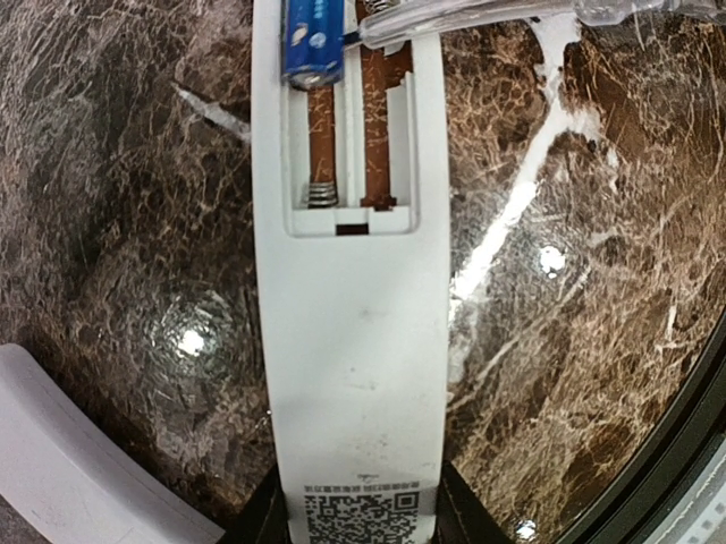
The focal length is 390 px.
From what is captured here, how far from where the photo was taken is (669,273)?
93 mm

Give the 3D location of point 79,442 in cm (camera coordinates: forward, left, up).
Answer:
(7.9, 7.3, -4.5)

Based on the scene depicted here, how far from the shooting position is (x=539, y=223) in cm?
8.9

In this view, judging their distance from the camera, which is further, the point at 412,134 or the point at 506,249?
the point at 506,249

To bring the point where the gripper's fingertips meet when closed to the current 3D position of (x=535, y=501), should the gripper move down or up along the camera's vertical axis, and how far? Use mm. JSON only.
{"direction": "down", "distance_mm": 20}

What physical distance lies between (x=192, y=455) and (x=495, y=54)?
0.133 metres

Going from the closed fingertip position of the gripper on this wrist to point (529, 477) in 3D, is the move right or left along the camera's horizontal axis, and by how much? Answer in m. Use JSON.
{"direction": "right", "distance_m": 0.052}

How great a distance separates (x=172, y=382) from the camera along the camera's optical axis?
0.298ft

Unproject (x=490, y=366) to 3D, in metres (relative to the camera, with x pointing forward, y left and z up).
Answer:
(0.094, -0.035, -0.024)

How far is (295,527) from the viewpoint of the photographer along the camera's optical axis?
77mm

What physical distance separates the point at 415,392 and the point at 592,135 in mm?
81

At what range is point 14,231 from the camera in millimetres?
83

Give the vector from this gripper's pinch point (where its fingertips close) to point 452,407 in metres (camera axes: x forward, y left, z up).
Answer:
(0.003, -0.023, 0.019)

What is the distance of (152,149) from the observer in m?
0.082

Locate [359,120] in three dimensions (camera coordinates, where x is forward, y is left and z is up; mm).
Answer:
(72, -1, 30)

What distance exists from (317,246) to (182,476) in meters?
0.082

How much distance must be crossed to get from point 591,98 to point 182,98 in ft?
0.348

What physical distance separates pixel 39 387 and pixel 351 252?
93mm

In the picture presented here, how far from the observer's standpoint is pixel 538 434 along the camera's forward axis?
98mm

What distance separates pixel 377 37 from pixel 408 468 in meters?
0.086

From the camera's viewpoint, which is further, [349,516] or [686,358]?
[686,358]

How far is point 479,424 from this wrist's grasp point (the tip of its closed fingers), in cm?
3.4

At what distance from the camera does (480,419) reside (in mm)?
96

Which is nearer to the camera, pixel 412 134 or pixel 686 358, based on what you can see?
pixel 412 134

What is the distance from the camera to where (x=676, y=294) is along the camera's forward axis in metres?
0.094
